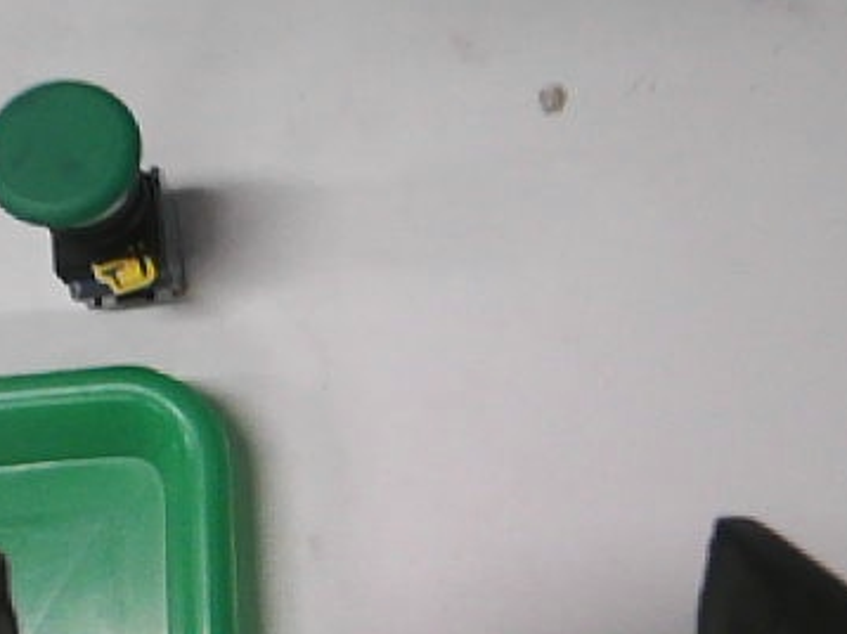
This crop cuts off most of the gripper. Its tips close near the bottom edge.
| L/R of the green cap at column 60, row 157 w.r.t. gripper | Left. |
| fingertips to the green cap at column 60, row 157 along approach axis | 0.174 meters. |
